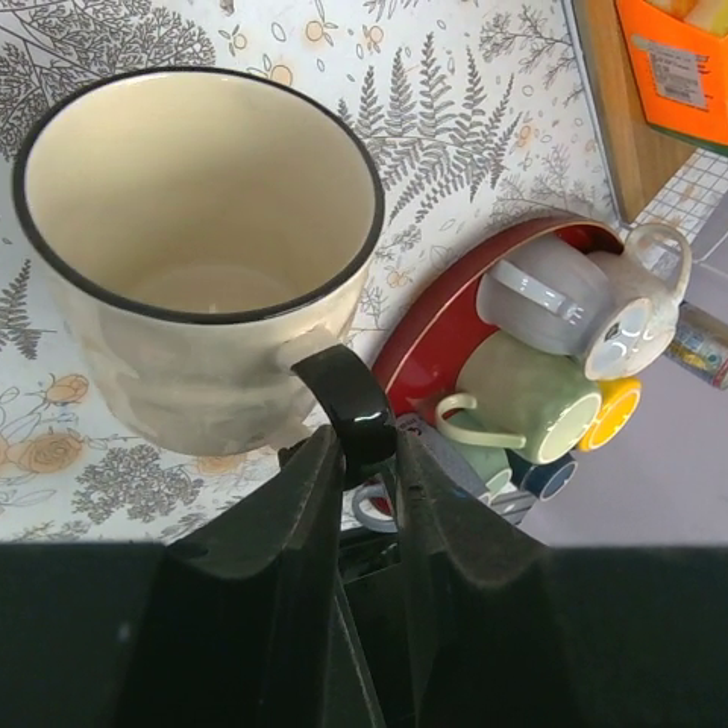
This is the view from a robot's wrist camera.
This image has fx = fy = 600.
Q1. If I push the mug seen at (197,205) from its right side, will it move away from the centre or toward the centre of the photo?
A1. away from the centre

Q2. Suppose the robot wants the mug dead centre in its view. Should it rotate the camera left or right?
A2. left

